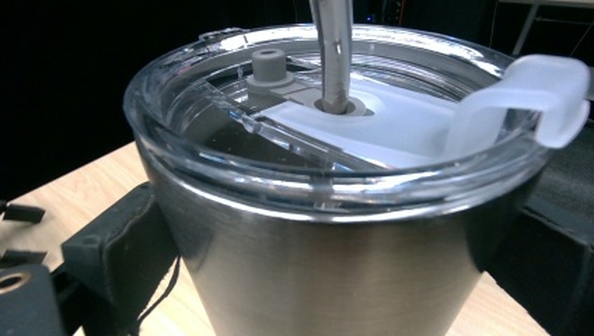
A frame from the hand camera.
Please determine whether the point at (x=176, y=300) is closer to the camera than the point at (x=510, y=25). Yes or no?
Yes

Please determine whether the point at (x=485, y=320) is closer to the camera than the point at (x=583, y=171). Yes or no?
Yes

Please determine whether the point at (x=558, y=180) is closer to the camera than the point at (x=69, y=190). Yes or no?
No

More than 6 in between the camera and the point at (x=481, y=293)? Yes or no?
Yes

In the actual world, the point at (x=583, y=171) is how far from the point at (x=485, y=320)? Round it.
63 in

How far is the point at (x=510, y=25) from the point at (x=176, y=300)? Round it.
69 in

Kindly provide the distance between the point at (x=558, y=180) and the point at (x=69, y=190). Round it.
71 in

